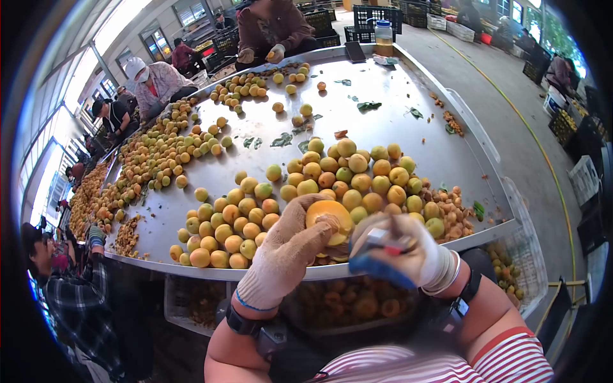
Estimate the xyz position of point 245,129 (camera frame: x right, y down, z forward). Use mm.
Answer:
(-265, -233, 661)

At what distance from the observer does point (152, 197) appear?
0.610m

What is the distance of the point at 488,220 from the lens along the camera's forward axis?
33.2 cm

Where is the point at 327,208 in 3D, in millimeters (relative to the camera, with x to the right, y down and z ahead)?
(12, 19, 232)

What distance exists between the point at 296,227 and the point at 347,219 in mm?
59

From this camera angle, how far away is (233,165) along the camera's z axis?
0.582m

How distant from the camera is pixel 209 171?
609mm

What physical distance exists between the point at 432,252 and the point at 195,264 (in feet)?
1.529

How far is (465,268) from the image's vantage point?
18.8 cm

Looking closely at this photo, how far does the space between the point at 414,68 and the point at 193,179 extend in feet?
3.302

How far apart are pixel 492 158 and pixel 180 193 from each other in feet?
3.271

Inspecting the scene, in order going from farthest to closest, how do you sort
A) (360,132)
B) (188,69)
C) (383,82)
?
(188,69)
(383,82)
(360,132)

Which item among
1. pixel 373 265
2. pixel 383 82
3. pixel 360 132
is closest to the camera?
pixel 373 265

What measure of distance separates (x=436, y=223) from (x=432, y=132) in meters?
0.325

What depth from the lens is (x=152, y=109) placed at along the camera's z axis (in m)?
0.913

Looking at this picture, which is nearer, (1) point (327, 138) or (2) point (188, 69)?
(1) point (327, 138)

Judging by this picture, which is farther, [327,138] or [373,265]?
[327,138]

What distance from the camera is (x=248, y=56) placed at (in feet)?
2.558

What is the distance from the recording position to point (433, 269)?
16.7 cm

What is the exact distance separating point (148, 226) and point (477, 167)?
1130 millimetres

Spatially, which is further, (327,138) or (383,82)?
(383,82)

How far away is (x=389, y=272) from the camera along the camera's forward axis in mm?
154

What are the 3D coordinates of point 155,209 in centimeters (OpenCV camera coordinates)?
(-63.1, 6.8, 56.8)
